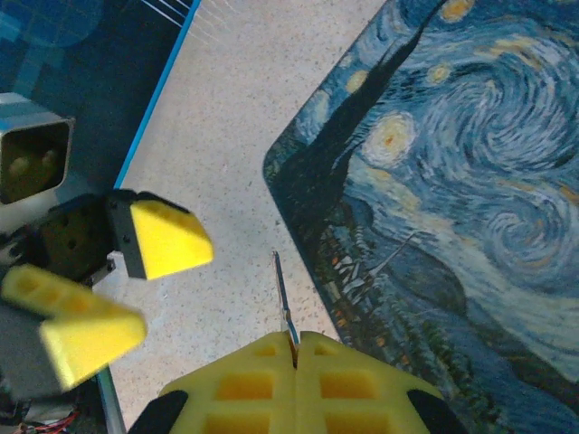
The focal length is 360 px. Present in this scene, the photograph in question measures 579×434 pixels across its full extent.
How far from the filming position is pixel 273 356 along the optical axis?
0.077m

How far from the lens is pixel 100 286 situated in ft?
1.874

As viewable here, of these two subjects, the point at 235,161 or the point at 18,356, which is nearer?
the point at 18,356

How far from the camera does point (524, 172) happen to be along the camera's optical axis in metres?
0.100

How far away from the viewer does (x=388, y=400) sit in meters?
0.061

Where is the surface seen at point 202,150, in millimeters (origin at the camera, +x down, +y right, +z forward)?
(-86, -109, 436)

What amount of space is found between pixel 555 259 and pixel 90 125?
0.738 meters

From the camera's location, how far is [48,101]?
605 mm

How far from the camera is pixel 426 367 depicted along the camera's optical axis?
0.104 meters

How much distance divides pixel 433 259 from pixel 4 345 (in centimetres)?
17.5

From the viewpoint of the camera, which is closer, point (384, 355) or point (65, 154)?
point (384, 355)

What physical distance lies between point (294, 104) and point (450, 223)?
241mm

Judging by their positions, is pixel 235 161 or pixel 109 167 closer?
pixel 235 161

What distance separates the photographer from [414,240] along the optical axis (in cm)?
11.9

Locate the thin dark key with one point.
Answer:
[283, 294]

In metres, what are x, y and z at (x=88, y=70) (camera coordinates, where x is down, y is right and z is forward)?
(-0.266, -0.358, 0.620)

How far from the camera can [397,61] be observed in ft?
0.478

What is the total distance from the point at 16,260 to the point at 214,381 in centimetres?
17.8
